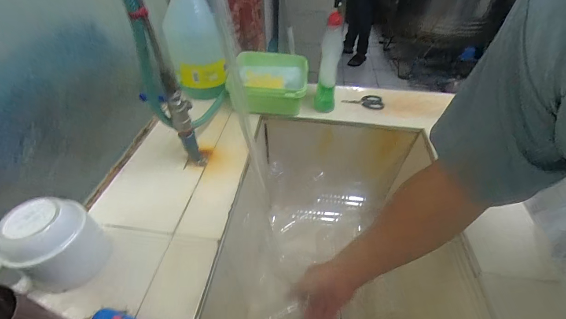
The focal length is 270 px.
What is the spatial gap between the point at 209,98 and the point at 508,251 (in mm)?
725

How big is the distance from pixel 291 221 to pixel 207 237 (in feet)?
1.368

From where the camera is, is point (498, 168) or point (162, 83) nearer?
point (498, 168)

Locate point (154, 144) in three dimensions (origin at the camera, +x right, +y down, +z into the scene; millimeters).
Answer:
(-262, -30, 544)

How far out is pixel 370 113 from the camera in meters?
0.684

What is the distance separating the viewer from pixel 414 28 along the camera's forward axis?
79.0 centimetres

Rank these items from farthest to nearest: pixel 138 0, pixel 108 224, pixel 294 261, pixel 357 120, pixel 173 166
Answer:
1. pixel 294 261
2. pixel 357 120
3. pixel 173 166
4. pixel 108 224
5. pixel 138 0

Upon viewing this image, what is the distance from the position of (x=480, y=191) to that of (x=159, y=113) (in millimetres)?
503

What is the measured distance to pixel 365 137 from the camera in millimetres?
695

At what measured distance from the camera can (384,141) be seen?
695mm

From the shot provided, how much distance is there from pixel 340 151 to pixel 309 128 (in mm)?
120

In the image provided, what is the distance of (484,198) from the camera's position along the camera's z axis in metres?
0.343

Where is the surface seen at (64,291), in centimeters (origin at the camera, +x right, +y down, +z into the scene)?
(-29.9, 18.0, 36.4)

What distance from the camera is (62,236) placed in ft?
1.087

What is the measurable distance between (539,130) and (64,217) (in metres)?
0.515

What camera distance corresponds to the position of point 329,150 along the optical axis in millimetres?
740

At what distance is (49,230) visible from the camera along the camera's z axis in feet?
1.045

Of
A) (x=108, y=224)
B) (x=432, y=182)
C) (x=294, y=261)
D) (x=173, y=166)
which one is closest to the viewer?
(x=432, y=182)

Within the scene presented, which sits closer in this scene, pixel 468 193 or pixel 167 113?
pixel 468 193

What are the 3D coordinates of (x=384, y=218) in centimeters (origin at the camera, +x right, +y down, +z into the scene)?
(16.5, 9.6, 43.3)

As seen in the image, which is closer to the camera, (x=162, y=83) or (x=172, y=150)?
(x=162, y=83)

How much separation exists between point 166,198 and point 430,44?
961mm

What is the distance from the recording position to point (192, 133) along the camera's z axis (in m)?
0.501
